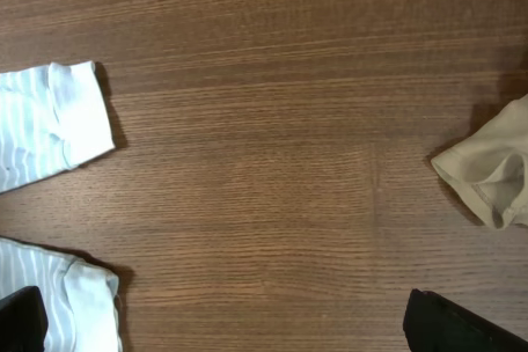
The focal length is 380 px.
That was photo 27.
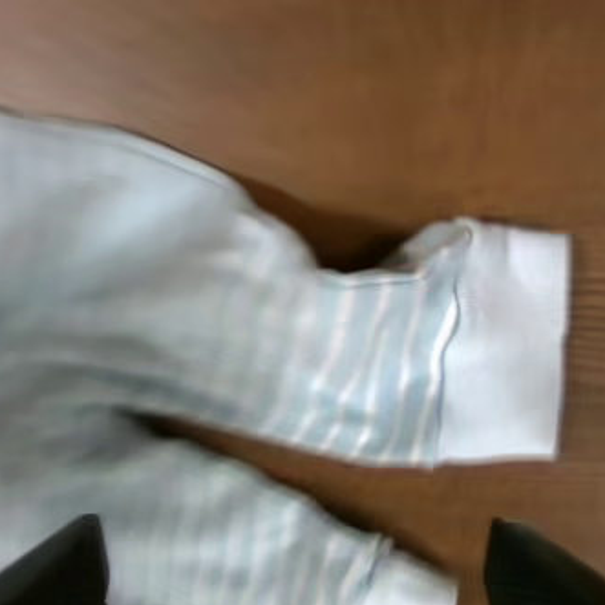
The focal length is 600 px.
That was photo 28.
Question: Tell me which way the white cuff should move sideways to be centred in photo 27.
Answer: right

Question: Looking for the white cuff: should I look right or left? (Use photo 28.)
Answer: right

